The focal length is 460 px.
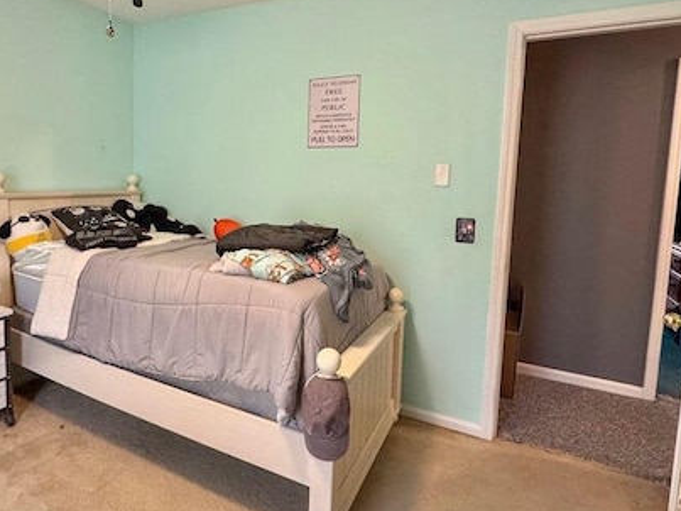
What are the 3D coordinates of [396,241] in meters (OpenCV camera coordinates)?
(0.28, -0.09, 2.53)

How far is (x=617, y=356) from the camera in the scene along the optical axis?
125 inches

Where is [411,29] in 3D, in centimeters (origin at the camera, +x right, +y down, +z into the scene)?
(35, -115, 232)

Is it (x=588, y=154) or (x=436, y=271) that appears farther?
(x=588, y=154)

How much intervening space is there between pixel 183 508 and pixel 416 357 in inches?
53.4

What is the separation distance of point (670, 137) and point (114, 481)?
3425 millimetres

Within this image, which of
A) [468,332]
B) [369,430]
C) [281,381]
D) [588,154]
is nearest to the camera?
[281,381]

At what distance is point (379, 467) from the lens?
220 centimetres

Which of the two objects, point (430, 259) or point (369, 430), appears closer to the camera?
point (369, 430)

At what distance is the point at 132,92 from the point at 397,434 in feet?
9.04

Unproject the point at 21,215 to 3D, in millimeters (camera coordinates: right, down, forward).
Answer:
(-1773, -218, 2339)

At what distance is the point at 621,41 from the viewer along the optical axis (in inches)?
114

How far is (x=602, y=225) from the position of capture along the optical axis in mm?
3131

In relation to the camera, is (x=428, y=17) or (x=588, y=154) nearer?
(x=428, y=17)

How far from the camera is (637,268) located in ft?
10.1

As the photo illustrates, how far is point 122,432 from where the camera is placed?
7.39 ft

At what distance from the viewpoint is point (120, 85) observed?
293cm

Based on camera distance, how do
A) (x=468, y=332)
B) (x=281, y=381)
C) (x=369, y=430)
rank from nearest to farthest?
(x=281, y=381)
(x=369, y=430)
(x=468, y=332)

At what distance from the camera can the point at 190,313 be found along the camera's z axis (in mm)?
1765

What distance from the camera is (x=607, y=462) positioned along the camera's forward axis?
2387 mm

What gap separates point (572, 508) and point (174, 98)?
3.01m

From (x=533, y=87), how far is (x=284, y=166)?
1.72m

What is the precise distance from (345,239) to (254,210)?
2.47 ft
